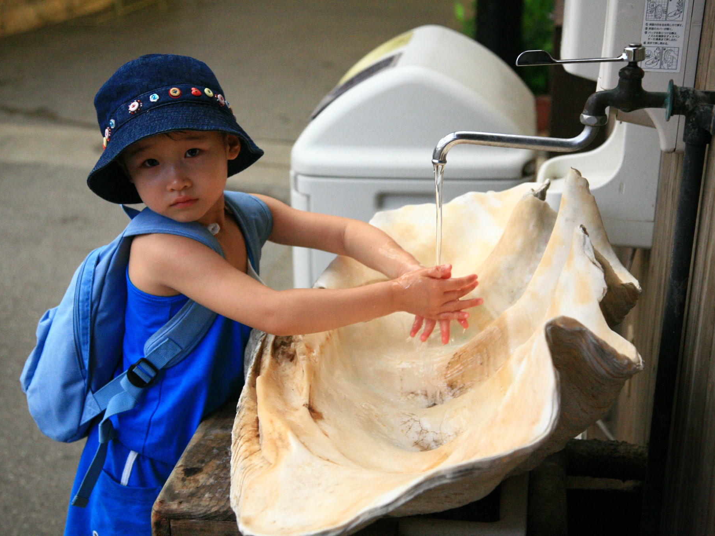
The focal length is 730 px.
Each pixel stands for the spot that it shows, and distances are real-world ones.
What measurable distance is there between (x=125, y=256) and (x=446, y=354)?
2.00 ft

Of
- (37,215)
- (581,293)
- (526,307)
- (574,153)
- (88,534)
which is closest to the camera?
(581,293)

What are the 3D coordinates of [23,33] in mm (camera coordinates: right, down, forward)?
(-4104, -2889, 8899)

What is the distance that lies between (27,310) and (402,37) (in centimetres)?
213

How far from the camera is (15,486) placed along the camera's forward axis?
2.35 metres

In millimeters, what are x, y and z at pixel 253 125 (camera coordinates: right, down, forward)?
(-860, -1172, 6000)

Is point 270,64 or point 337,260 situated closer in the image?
point 337,260

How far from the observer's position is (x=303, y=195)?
88.5 inches

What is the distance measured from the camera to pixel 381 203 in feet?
7.21

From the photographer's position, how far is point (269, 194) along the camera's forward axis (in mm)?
4623

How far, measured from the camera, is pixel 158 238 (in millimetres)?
1241

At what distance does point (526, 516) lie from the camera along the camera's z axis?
1112 millimetres

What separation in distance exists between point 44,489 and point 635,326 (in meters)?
1.88

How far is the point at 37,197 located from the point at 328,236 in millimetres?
3777

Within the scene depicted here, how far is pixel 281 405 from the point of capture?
1.05 meters

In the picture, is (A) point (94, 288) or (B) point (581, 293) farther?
(A) point (94, 288)

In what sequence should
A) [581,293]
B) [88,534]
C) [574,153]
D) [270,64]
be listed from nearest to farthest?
[581,293], [88,534], [574,153], [270,64]

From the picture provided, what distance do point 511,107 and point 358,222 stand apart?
108 centimetres

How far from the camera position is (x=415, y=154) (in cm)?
214

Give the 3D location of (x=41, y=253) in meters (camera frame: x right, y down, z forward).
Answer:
(-1.74, -0.08, 3.98)

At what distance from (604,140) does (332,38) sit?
6.33 m

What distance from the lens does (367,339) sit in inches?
54.7

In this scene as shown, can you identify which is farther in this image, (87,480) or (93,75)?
(93,75)
